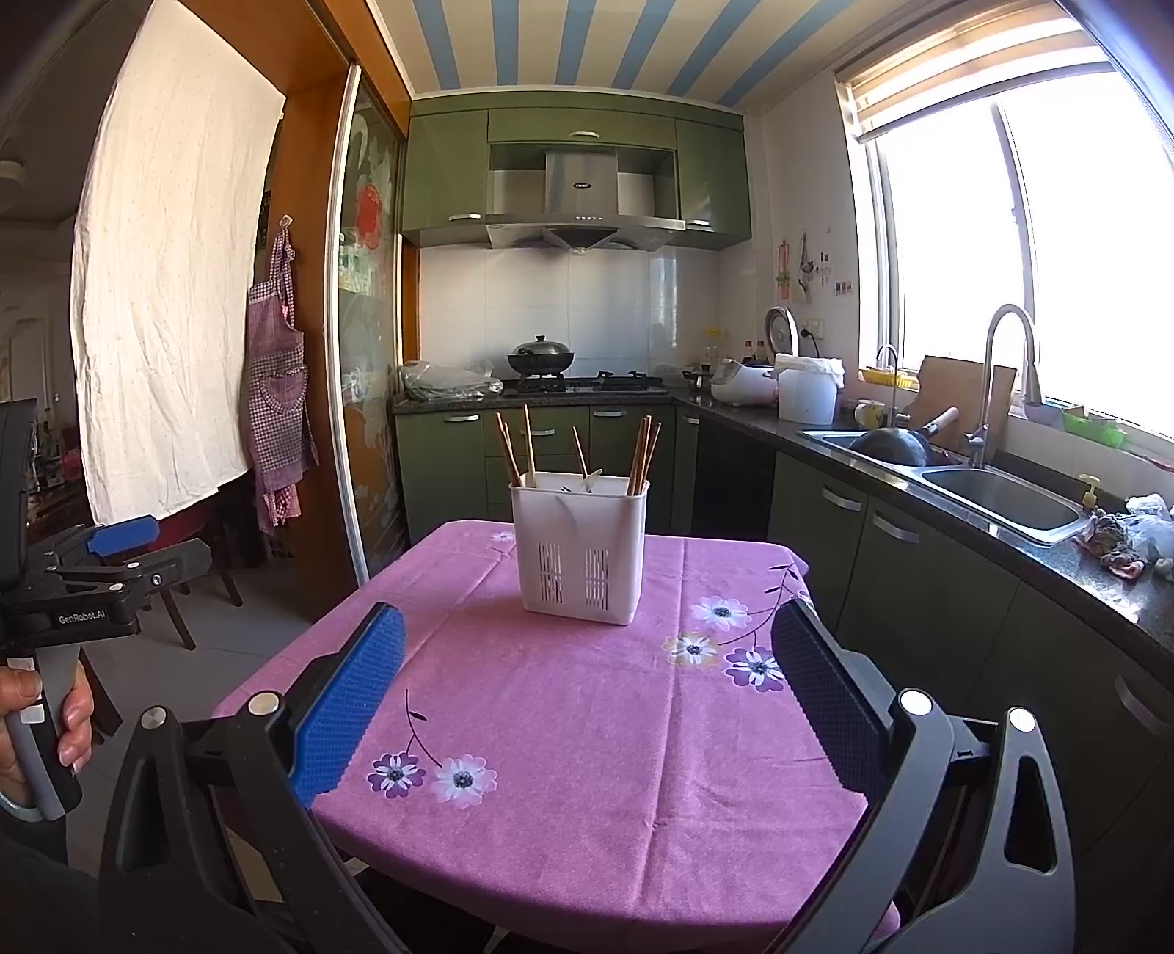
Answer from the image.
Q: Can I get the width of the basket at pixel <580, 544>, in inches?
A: 5.6 inches
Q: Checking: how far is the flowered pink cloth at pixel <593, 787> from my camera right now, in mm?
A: 288 millimetres
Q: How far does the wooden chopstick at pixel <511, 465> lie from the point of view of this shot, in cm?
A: 47.9 centimetres
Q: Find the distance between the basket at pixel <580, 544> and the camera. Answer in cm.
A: 47.9 centimetres
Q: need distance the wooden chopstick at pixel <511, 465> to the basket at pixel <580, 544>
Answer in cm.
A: 11.2 centimetres
